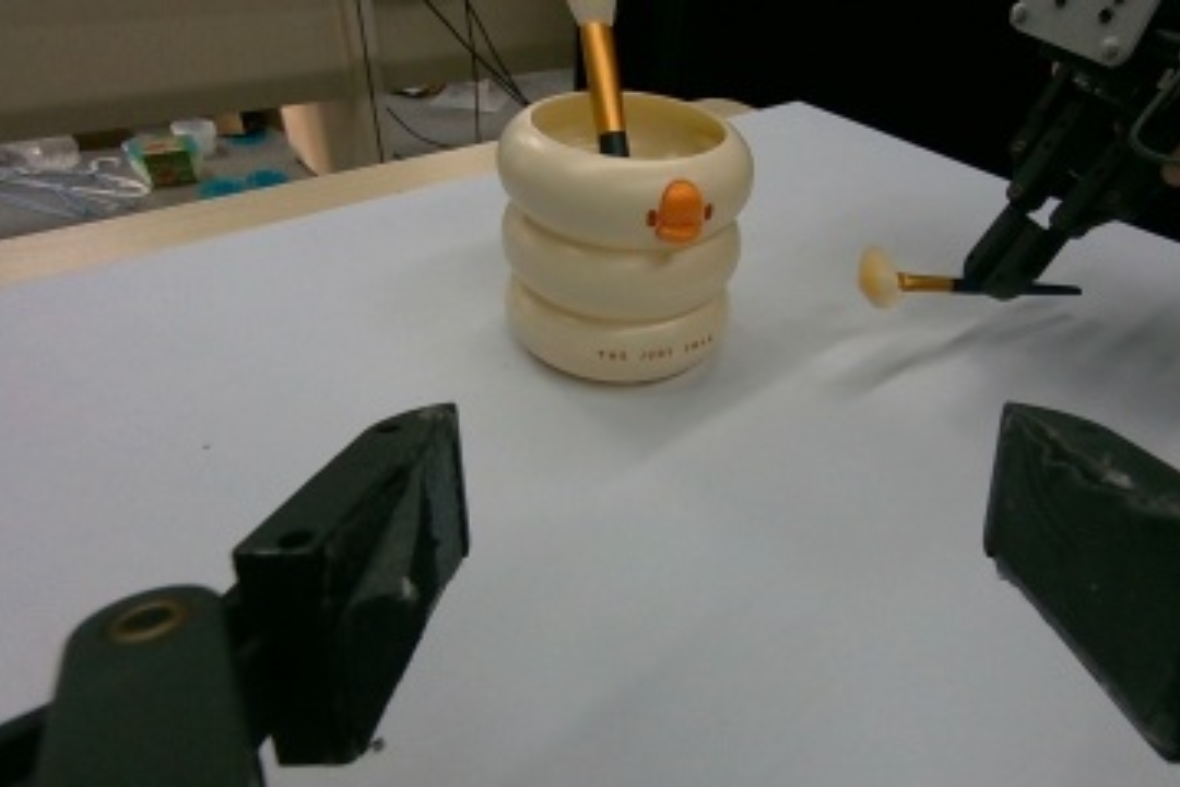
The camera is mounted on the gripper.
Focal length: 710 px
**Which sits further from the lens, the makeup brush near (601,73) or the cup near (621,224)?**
The makeup brush

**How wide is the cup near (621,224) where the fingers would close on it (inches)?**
About 3.8 inches

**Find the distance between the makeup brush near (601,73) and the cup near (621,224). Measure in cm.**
About 8.6 centimeters

